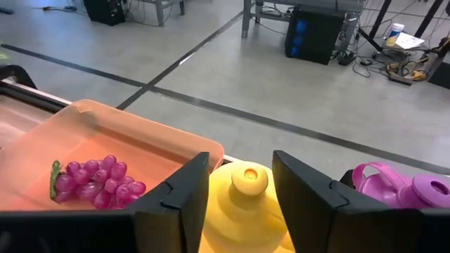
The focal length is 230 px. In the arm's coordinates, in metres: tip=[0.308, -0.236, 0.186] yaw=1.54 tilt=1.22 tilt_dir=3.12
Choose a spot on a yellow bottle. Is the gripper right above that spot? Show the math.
Yellow bottle: pixel (245, 204)
Where the gripper would land: (246, 163)
Offset right in the picture ≈ 0.000 m
Offset up in the picture ≈ -0.018 m
Picture right, in the arm's axes = (cos(yaw), sin(yaw)) = (cos(1.54), sin(1.54)) = (0.031, 1.000)
Picture up, in the arm's axes = (-sin(yaw), cos(yaw)) = (-1.000, 0.031)
Move = offset right · picture right + offset up · picture up = 0.000 · (0.031, 1.000) + (-0.018) · (-1.000, 0.031) = (0.018, -0.001) m
New position = tip + move = (0.308, -0.236) + (0.018, -0.001) = (0.326, -0.237) m
Distance to move = √(0.018² + (-0.001)²) = 0.018 m
Lined up (within 0.02 m)? 0.018 < 0.02, so yes
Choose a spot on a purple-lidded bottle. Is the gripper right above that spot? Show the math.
Purple-lidded bottle: pixel (415, 190)
Where the gripper would land: (246, 163)
Offset right in the picture ≈ 0.081 m
Offset up in the picture ≈ -0.010 m
Picture right, in the arm's axes = (cos(yaw), sin(yaw)) = (cos(1.54), sin(1.54)) = (0.031, 1.000)
Picture up, in the arm's axes = (-sin(yaw), cos(yaw)) = (-1.000, 0.031)
Move = offset right · picture right + offset up · picture up = 0.081 · (0.031, 1.000) + (-0.010) · (-1.000, 0.031) = (0.013, 0.081) m
New position = tip + move = (0.308, -0.236) + (0.013, 0.081) = (0.321, -0.155) m
Distance to move = √(0.013² + 0.081²) = 0.082 m
Lined up (within 0.02 m)? 0.082 ≥ 0.02, so no
